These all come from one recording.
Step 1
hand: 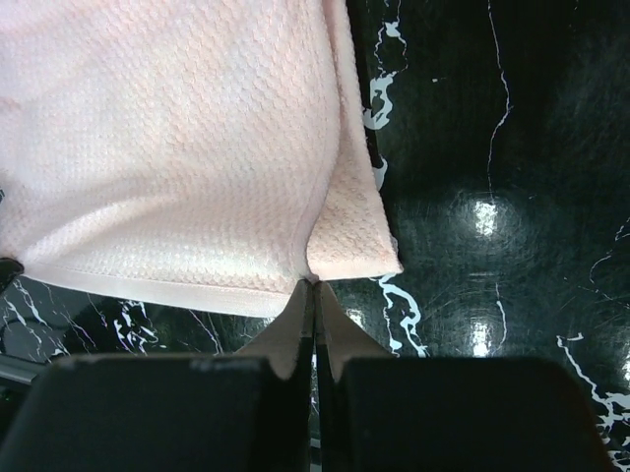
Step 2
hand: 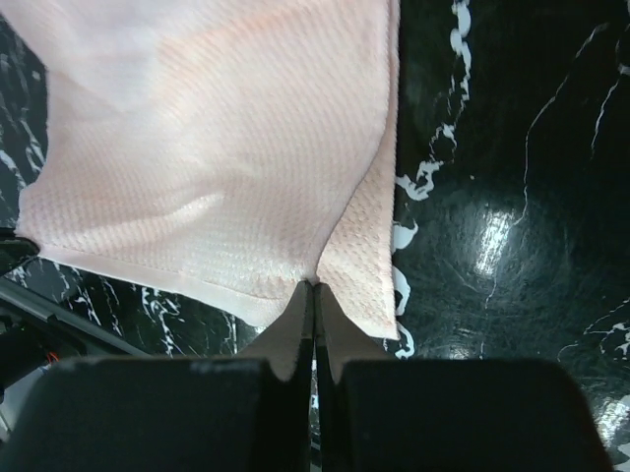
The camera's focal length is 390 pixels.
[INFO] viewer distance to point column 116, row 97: 25 centimeters
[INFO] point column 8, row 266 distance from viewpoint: 24 centimeters
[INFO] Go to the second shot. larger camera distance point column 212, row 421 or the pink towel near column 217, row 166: the pink towel near column 217, row 166
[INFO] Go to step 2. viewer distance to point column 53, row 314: 47 centimeters
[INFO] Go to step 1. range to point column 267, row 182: 18 centimeters
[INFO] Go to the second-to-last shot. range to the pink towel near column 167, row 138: 19 centimeters
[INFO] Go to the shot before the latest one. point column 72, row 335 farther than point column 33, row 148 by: 12 centimeters
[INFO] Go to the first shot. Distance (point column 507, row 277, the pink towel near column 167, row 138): 18 centimeters
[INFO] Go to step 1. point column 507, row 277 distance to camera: 17 centimeters
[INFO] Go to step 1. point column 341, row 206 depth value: 18 centimeters
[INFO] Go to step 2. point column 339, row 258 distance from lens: 22 centimeters
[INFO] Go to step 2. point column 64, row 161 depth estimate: 26 centimeters
